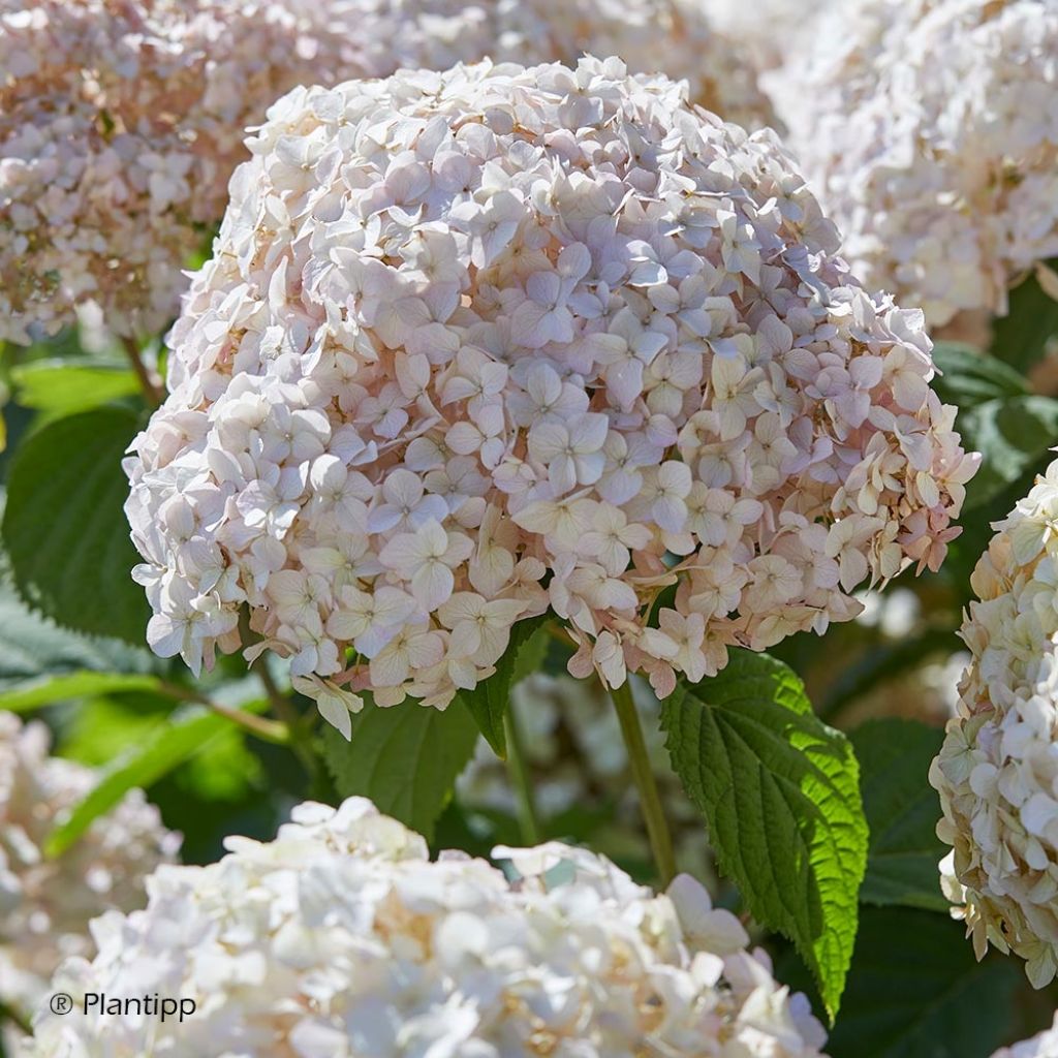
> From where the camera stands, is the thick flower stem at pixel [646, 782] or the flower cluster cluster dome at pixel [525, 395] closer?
That would be the flower cluster cluster dome.
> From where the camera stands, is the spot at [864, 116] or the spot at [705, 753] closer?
That would be the spot at [705, 753].
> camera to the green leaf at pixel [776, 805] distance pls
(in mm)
About 612 mm.
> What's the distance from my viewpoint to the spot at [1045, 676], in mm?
It's 535 mm away.
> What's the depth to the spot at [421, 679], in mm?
548 mm, roughly.
